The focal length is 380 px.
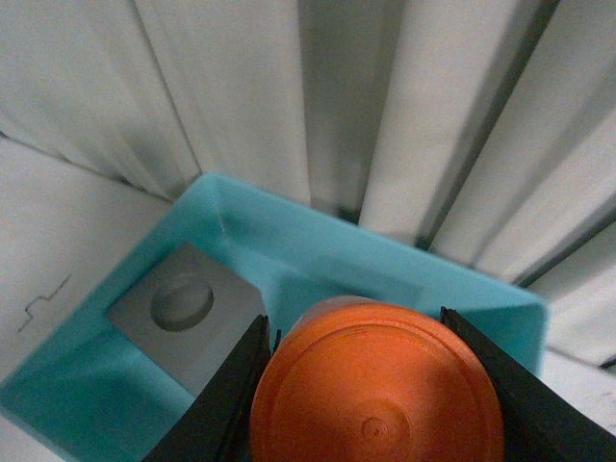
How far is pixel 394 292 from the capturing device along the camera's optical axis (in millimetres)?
348

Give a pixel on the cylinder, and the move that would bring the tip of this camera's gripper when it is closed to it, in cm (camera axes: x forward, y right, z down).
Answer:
[375, 380], offset (-3.0, 0.5, 0.4)

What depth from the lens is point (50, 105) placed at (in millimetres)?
407

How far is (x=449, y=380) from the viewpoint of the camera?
0.072 meters

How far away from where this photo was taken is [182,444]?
6.0cm

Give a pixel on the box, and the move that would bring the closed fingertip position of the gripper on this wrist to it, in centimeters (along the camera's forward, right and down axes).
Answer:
[290,232], offset (26.6, -2.5, -2.6)

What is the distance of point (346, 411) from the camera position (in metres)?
0.070

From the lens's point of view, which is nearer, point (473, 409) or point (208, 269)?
point (473, 409)

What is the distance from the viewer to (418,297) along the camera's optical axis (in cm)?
33.8

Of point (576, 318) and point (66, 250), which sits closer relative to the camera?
point (576, 318)

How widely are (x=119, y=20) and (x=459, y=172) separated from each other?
0.836ft

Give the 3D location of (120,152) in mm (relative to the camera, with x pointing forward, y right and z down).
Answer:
(427, -210, -93)

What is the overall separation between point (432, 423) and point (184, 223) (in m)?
0.329

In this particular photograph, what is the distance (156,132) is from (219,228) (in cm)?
11.7

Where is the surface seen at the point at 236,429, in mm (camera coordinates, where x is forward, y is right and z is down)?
(66, -13, 34)

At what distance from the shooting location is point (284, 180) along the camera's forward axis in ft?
1.060

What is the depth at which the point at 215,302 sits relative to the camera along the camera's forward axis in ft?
1.035

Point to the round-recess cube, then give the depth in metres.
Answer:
(181, 310), 0.311 metres

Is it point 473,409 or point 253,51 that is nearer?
point 473,409

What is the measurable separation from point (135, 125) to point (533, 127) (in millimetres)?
334
